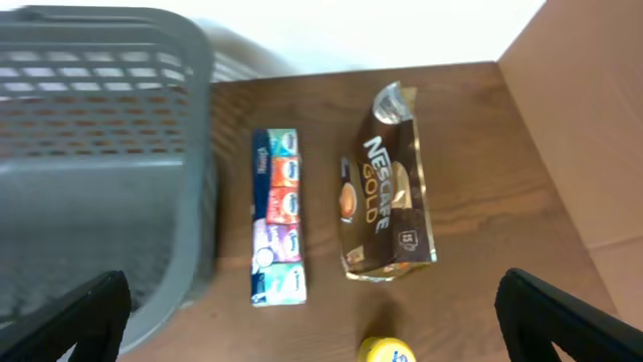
i need the depth for point (284, 315)
Tell me briefly. Answer: Around 18.6 inches.
I'd like the distance from the camera to point (397, 50). Answer in a sentence. Answer: It's 24.9 inches away.
If you measured straight from point (397, 50) to point (77, 276) with a ruler, what would you get? Answer in a sentence. Answer: My estimate is 25.5 inches.
Work out whether point (237, 75) or point (521, 313) is the more distant one. Answer in a sentence. Answer: The more distant is point (237, 75).
